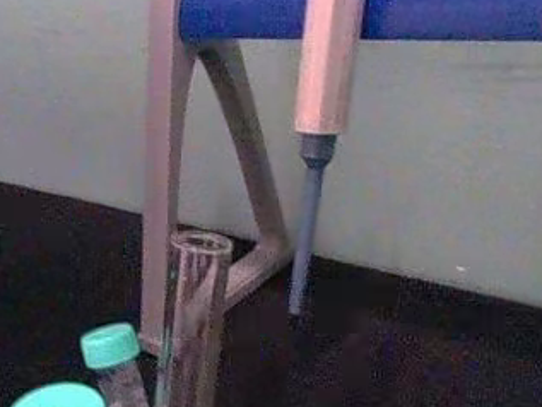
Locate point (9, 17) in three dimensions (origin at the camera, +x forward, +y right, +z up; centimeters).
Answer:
(69.1, -27.8, 19.9)

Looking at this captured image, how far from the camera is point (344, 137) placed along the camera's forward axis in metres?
0.52

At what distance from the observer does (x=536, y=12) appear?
0.30 meters

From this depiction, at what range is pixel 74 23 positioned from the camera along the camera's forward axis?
64.1cm

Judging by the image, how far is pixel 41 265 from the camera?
593 millimetres

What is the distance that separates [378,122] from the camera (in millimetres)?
500

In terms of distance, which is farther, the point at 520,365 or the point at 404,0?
the point at 520,365

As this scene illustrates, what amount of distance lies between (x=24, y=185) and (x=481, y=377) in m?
0.58

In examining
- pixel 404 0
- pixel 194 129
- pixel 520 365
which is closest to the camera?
pixel 404 0

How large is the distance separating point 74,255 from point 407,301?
0.986 ft

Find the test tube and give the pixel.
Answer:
(192, 325)

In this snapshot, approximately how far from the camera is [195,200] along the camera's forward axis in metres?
0.64

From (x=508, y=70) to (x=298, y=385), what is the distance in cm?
23.3

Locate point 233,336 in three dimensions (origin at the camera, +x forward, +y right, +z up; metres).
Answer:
(0.472, -0.027, -0.093)

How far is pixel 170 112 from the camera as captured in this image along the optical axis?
41.6 centimetres

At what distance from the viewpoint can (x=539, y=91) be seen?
17.13 inches

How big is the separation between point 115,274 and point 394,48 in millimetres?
287

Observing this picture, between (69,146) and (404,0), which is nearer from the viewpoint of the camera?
(404,0)
